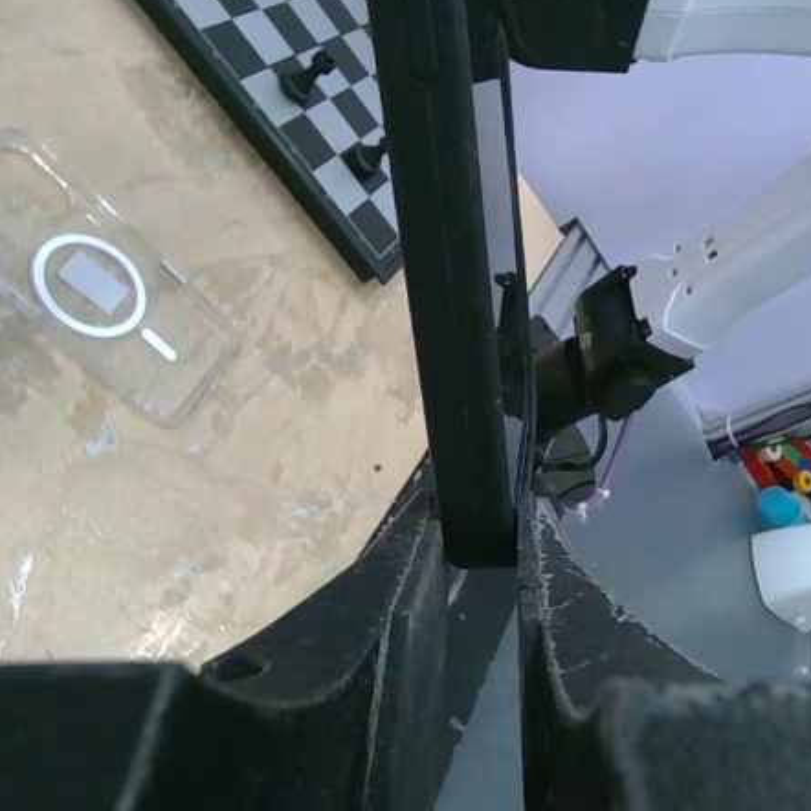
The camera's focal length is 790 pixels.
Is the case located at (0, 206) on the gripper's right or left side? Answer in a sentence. From the hand's current position, the case located at (0, 206) is to the left.
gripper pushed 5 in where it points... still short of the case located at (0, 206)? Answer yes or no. yes
